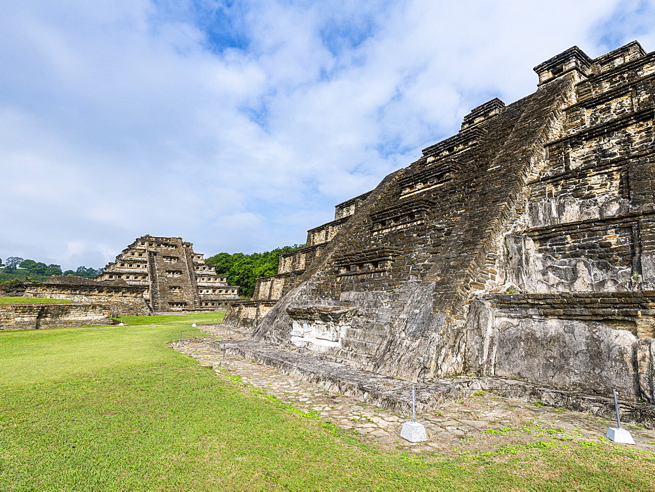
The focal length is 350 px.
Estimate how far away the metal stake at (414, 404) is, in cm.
356.2
